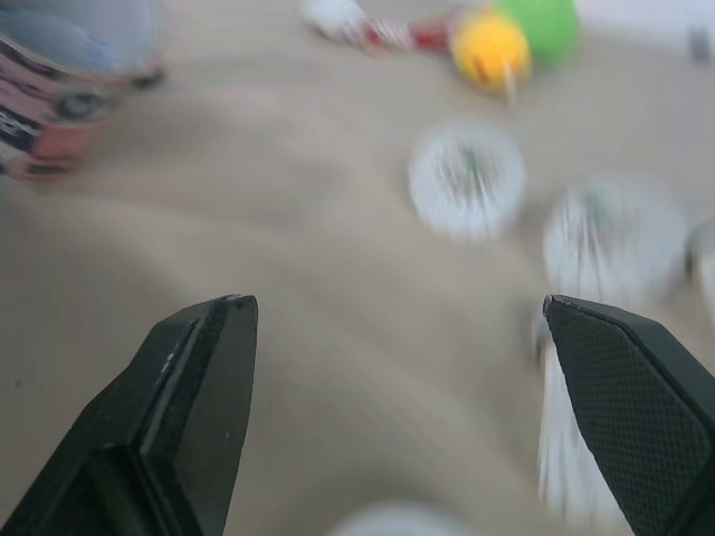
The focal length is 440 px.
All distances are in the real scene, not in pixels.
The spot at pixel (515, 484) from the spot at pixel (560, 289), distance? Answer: 98mm
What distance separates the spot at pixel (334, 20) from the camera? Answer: 458mm
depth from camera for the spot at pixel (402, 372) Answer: 169mm
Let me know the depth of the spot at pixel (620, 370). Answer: 75mm
